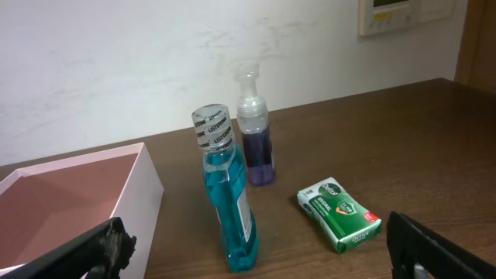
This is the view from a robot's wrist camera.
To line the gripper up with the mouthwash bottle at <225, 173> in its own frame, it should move 2 cm to the left and 4 cm down.
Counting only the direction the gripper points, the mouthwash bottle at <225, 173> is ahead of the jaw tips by 11 cm.
